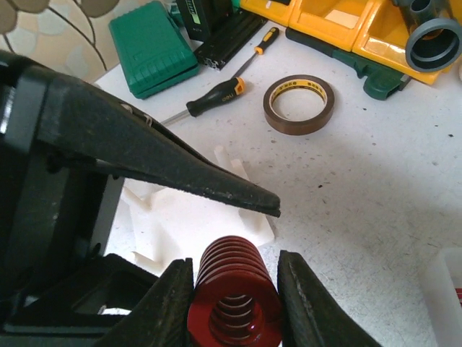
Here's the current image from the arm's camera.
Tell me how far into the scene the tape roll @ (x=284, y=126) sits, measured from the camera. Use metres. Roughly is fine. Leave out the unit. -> 0.38
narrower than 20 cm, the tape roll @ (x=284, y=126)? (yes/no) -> Yes.
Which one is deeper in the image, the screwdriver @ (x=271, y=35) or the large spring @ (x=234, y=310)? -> screwdriver
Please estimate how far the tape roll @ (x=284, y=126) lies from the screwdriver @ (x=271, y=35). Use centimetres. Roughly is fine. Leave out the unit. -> 20
